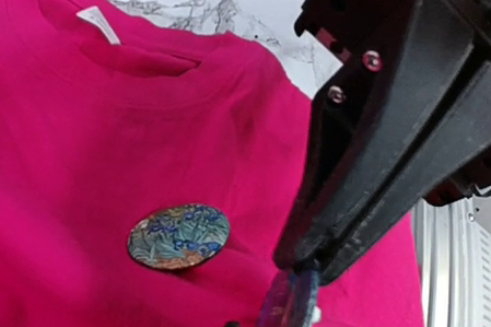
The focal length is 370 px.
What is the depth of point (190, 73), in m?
0.22
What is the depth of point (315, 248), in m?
0.08
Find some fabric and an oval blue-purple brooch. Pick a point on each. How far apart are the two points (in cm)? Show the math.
Fabric: at (56, 135), depth ≈ 15.5 cm
Oval blue-purple brooch: at (179, 237), depth ≈ 14.7 cm
Difference in the image plane ≈ 7.5 cm
Depth difference = 15.5 − 14.7 = 0.8 cm
Total distance = √(difference in the image plane² + depth difference²) = √(7.5² + 0.8²) = 7.5 cm
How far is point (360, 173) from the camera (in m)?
0.08
